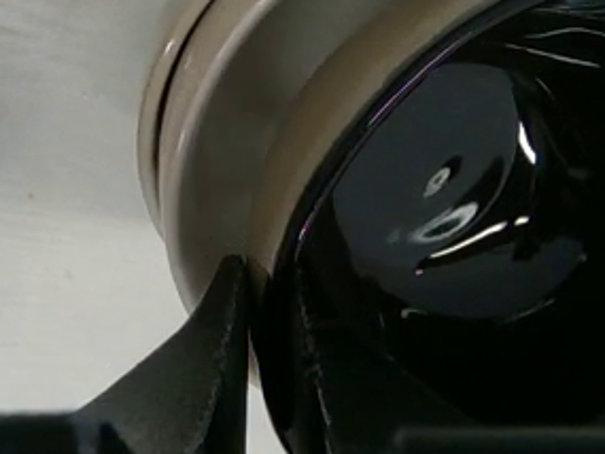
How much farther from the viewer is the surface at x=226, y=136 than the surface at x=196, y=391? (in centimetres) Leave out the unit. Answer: 6.7
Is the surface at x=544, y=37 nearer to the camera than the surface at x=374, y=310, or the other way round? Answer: surface at x=544, y=37
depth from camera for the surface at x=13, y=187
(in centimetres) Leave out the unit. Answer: 23.7
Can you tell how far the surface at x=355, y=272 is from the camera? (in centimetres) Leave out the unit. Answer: 19.1
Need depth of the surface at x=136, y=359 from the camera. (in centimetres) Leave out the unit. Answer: 29.3
